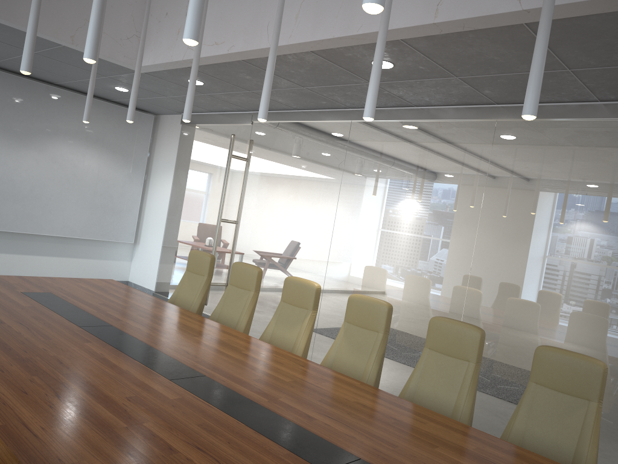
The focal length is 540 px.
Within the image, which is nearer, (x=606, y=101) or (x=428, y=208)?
(x=606, y=101)

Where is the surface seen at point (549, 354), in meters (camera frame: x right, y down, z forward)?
(1.55, 0.79, 3.45)

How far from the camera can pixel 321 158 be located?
7.37 meters

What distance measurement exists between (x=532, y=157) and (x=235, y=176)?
15.4 feet

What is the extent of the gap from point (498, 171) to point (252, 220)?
3867mm

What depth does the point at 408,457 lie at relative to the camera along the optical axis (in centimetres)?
259

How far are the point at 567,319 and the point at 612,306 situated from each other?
0.41 m

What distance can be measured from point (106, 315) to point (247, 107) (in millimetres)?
4605

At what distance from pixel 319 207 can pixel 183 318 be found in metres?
3.02

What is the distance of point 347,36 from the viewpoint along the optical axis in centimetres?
439

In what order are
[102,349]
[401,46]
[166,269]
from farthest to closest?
[166,269] → [401,46] → [102,349]

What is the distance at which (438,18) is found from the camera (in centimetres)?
381

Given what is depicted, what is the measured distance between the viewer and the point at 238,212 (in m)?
8.45

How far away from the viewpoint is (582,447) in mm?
3196

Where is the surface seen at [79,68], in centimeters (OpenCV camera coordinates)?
(-316, -225, 738)

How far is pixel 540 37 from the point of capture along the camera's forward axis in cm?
263

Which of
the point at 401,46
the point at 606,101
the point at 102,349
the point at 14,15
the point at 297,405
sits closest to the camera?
the point at 297,405

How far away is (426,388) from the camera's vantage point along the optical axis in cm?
393

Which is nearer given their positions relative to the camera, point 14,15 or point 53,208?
point 14,15

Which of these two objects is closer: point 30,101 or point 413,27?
point 413,27

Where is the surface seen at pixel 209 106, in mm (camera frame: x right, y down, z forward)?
(-1590, -2015, 8569)

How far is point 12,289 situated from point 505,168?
16.2 ft

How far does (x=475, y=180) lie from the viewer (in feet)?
19.1
